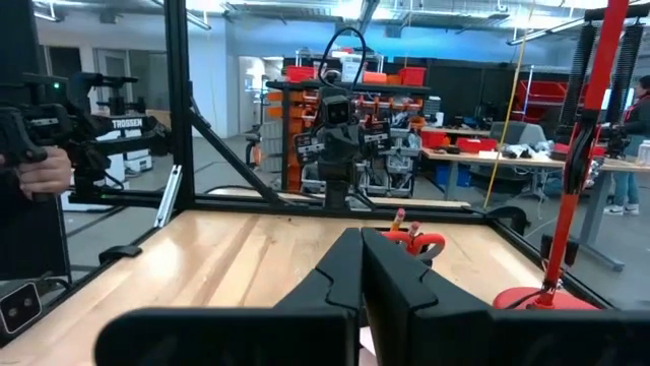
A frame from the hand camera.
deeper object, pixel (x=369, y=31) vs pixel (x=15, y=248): pixel (x=369, y=31)
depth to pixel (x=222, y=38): 15 ft
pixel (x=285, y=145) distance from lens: 9 ft
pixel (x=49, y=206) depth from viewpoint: 6 ft
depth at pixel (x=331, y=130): 2 ft
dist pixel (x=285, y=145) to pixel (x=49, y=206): 5 ft
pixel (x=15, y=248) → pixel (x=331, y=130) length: 6 ft
